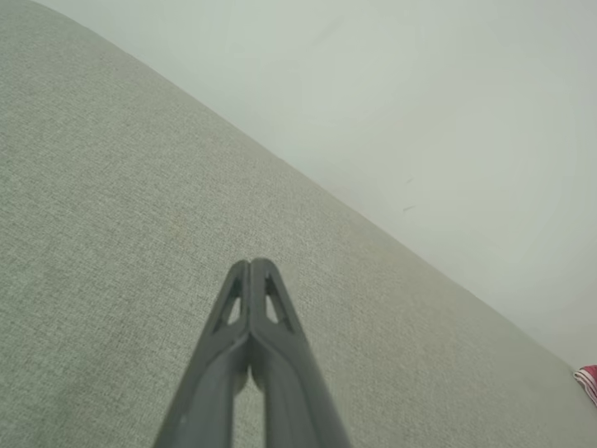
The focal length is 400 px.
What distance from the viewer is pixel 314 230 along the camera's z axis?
369mm

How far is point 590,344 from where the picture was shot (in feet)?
2.66

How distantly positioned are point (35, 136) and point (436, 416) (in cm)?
33.0

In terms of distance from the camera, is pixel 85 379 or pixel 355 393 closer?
pixel 85 379

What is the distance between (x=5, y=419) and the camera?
128mm

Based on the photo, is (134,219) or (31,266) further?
(134,219)

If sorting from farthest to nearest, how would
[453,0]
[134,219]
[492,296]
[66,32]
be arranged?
[492,296], [453,0], [66,32], [134,219]

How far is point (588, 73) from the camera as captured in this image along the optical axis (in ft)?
1.94

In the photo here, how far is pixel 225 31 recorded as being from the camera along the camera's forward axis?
1.867 ft

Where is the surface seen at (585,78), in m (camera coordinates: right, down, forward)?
(0.384, -0.194, 0.595)

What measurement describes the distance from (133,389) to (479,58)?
60.0 cm

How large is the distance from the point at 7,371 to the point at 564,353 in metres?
0.95

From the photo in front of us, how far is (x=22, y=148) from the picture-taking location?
8.82 inches

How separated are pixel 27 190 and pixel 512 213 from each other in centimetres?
68.7

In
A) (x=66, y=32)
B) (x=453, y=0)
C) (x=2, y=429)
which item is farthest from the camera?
(x=453, y=0)

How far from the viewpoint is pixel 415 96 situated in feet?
1.99

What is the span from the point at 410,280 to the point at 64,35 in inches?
16.78

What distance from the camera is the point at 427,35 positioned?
0.57 m

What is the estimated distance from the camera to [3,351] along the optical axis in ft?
0.47

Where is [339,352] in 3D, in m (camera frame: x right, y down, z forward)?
(0.027, 0.086, 0.266)

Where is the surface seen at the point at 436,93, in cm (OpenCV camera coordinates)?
(19.0, -18.1, 60.6)

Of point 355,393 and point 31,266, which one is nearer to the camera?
point 31,266

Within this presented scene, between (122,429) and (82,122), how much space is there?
0.22 meters
